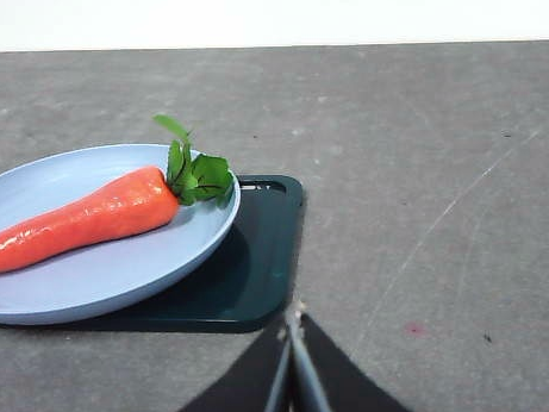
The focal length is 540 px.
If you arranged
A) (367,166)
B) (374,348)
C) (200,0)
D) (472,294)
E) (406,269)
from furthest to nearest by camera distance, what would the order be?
(200,0) > (367,166) > (406,269) > (472,294) > (374,348)

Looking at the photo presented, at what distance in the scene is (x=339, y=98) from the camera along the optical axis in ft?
1.917

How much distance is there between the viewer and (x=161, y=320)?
0.979 feet

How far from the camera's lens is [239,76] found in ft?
2.178

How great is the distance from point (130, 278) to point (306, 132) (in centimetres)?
24.8

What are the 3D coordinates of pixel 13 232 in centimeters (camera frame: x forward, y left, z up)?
(33.5, 15.9, -1.7)

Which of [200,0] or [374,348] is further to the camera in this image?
[200,0]

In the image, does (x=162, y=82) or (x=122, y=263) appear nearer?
(x=122, y=263)

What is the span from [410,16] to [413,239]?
461 mm

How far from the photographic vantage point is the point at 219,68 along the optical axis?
69.7 cm

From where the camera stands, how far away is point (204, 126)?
1.779 feet

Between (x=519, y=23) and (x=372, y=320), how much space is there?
0.571 meters

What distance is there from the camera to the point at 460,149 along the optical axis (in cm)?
46.2

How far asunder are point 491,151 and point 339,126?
141 mm

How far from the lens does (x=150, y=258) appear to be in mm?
344

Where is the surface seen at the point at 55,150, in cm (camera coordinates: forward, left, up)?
(51.7, 20.6, 5.2)

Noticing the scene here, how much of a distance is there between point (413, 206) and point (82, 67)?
0.531 meters

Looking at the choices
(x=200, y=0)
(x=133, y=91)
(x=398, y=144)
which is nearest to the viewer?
(x=398, y=144)

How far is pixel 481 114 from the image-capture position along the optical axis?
518 millimetres

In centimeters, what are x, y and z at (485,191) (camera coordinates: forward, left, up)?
(40.2, -15.9, 1.1)

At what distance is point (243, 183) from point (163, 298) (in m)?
0.138

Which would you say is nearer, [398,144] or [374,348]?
[374,348]

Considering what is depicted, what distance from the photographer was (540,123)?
1.618 feet
